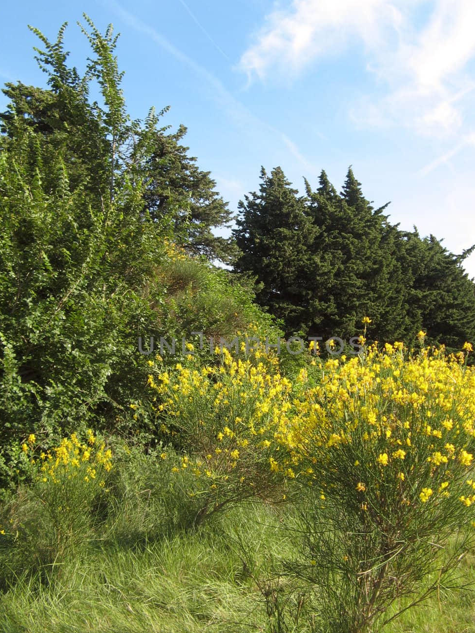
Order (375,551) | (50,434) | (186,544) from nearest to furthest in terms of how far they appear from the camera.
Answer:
(375,551) < (186,544) < (50,434)

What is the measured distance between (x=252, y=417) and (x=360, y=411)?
1.88 meters

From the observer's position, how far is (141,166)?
7553mm

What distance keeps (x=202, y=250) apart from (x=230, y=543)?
15.7 metres

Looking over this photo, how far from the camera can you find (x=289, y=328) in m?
15.4

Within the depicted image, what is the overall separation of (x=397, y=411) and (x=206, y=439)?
2.27m

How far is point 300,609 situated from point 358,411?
0.97 metres

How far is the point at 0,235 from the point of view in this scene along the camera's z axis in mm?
5218

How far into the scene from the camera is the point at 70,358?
5070mm

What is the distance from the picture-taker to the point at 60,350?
5.06m

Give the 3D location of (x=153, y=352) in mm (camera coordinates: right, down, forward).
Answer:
(-1045, 448, 6514)

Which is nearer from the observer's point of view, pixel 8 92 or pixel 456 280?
pixel 8 92

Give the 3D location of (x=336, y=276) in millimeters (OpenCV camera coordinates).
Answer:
(3150, -1262, 16584)

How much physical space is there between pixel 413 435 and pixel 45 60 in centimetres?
786

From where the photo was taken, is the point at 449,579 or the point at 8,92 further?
the point at 8,92

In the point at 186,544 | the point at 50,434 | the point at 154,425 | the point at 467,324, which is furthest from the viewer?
the point at 467,324

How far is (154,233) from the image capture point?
6606 millimetres

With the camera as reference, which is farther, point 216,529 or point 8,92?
point 8,92

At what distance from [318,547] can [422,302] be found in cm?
2062

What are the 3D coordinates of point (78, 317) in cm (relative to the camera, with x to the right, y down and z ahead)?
(-152, 2, 503)

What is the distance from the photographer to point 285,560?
9.87 ft

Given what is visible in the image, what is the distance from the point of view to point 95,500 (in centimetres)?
431

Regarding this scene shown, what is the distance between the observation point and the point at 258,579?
3.09m
